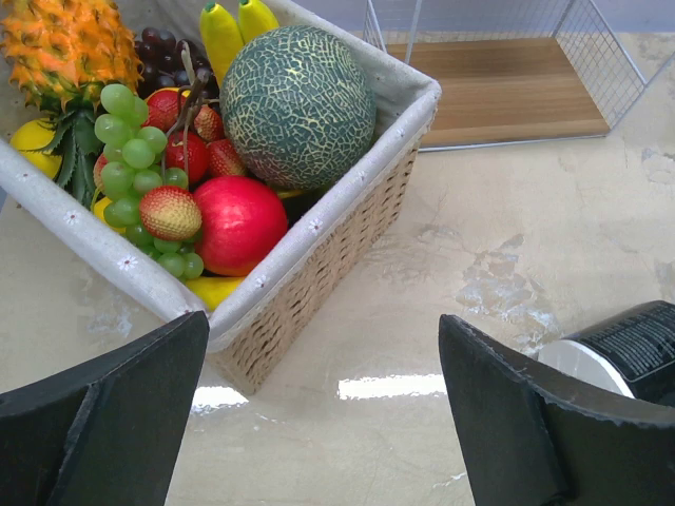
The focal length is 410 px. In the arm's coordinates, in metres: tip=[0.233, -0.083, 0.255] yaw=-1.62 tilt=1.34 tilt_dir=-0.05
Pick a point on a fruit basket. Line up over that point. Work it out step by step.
Fruit basket: pixel (289, 294)
Going straight down, the gripper lands at: (324, 417)
Gap right in the image ≈ -0.028 m
Gap up in the image ≈ 0.071 m
Image right, in the arm's axes = (cos(yaw), sin(yaw)) = (cos(-1.62), sin(-1.62)) = (-0.049, -0.999)
Image up, in the arm's axes = (-sin(yaw), cos(yaw)) = (0.999, -0.049)
Move = gap right · image right + gap up · image up = -0.028 · (-0.049, -0.999) + 0.071 · (0.999, -0.049) = (0.072, 0.024) m
Target = tip + move = (0.233, -0.083) + (0.072, 0.024) = (0.305, -0.059) m
Distance to move = √(0.072² + 0.024²) = 0.076 m
Lined up already (within 0.02 m)? 0.076 ≥ 0.02, so no
